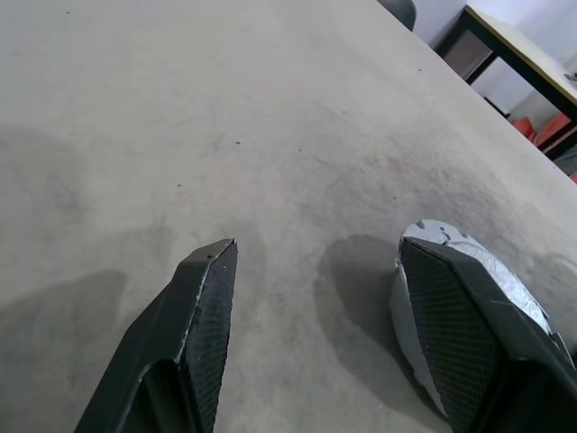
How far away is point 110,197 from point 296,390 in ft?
0.322

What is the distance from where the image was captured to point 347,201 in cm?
20.6

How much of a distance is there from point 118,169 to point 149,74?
74 millimetres

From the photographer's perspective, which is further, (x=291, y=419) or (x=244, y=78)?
(x=244, y=78)

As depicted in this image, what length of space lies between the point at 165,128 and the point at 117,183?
4.4 centimetres

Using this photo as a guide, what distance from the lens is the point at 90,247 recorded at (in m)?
0.119

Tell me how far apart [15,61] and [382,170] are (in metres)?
0.213

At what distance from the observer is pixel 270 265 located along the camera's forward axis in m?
0.151

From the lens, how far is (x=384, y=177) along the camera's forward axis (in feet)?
0.808

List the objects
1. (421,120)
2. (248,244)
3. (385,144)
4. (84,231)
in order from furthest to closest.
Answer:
1. (421,120)
2. (385,144)
3. (248,244)
4. (84,231)

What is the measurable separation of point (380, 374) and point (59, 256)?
12.7cm

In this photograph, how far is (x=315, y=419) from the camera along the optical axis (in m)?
0.120

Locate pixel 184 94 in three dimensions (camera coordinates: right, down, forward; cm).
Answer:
(-5.7, -6.7, 19.4)

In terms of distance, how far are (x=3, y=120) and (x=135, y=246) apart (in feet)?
0.232

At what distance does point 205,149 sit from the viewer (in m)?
0.175

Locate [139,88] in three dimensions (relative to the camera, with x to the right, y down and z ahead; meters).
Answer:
(-0.076, -0.065, 0.179)

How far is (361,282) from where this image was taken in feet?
0.562

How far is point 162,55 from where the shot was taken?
0.678 feet

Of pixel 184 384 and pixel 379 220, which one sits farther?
pixel 379 220

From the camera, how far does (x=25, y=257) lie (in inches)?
4.24

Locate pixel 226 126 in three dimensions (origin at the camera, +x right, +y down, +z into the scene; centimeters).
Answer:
(-3.4, -4.9, 19.4)

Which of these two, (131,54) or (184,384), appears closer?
(184,384)

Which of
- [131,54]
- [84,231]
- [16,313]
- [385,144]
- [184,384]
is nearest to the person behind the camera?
[184,384]
